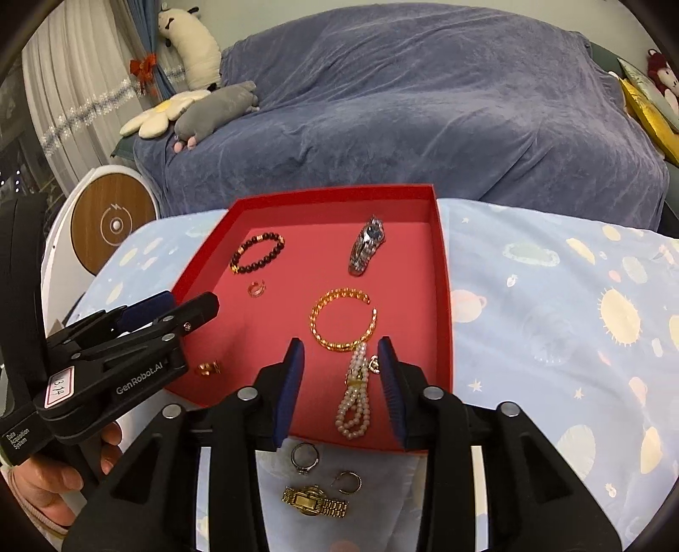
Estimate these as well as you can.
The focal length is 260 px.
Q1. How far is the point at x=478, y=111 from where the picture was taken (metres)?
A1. Approximately 0.555 metres

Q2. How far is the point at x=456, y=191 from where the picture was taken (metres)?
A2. Approximately 0.642 metres

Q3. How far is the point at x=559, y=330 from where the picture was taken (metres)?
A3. Approximately 0.155 metres

